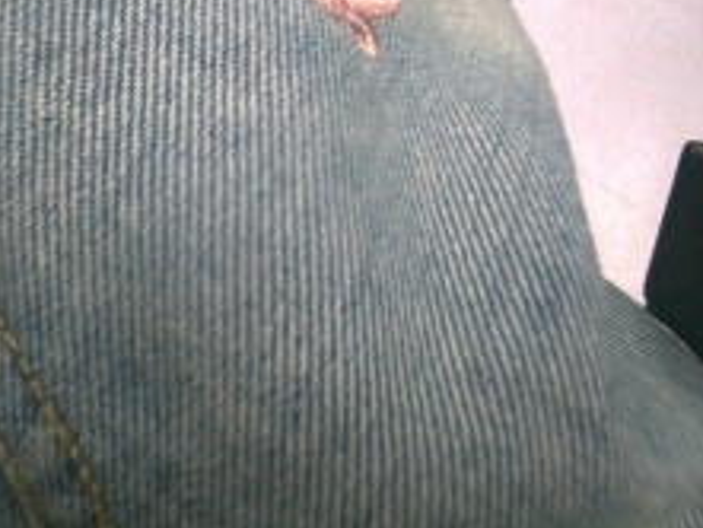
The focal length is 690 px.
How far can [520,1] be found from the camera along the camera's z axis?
0.828 ft

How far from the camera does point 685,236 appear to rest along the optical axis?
93 millimetres

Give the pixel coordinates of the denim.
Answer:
[256, 291]

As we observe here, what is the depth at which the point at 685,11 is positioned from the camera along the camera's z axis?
29.1 centimetres

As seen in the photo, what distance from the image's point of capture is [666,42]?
0.909 feet

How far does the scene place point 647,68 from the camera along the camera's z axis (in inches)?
10.51

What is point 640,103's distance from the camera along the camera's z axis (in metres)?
0.257
